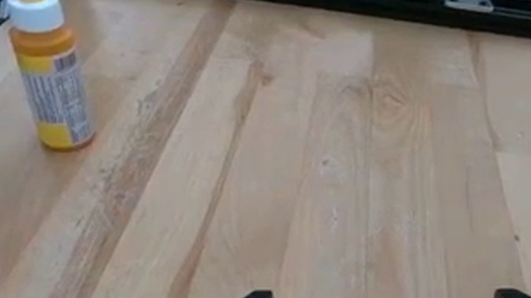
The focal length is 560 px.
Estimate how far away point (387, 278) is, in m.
0.314
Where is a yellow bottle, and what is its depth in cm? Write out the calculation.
Position in the image: (52, 52)
Edges: (15, 55), (73, 42)
Size in the image = √((73 − 15)² + (55 − 42)²) = 59 px
Real size ≈ 3.3 cm
Distance = focal length × real size ÷ size in the image = 560 × 3.3 ÷ 59 = 31.3 cm
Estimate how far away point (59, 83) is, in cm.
33.1
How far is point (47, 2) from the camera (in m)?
0.307
